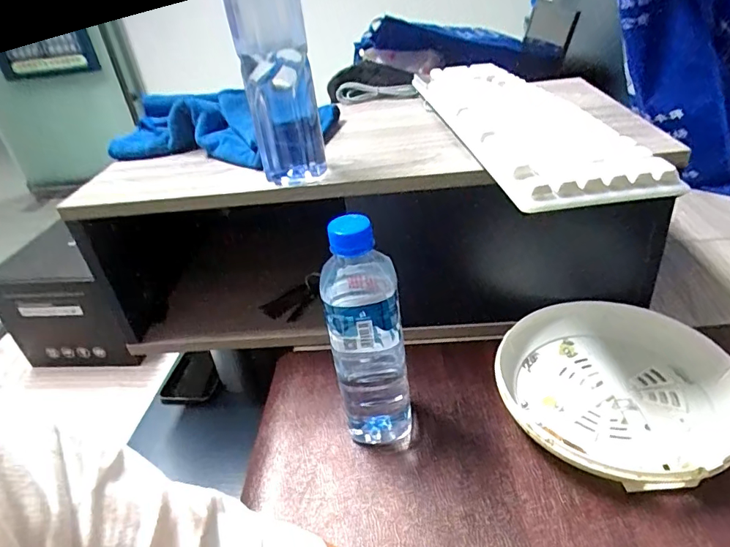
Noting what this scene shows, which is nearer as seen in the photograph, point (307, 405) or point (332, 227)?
point (332, 227)

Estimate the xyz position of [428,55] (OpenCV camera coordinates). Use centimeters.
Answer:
(20.1, -68.8, 153.2)

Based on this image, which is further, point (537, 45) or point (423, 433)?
point (537, 45)

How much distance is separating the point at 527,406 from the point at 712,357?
0.579 feet

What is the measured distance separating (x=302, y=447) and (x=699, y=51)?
0.770 m

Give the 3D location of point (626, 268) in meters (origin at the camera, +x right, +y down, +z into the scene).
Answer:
(0.276, -0.006, 0.512)

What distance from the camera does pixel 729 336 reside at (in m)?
0.510

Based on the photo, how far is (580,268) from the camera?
526 millimetres

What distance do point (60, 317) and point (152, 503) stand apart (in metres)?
0.610

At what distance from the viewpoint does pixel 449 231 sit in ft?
1.694

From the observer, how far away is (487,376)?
498 millimetres

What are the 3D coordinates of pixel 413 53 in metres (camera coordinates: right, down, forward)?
(0.146, -0.668, 1.467)

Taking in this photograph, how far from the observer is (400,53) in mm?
1419

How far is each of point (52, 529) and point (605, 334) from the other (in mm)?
493

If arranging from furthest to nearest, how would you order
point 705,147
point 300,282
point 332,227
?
point 705,147, point 300,282, point 332,227

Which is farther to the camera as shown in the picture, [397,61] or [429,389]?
[397,61]

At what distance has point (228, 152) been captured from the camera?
1.834ft

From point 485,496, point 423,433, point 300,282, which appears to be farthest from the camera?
point 300,282

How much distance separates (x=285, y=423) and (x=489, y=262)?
28.0 cm

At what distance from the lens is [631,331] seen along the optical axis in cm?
49.6

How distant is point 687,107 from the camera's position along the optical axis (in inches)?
28.95

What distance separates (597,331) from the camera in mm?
513

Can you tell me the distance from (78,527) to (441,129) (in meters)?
0.508
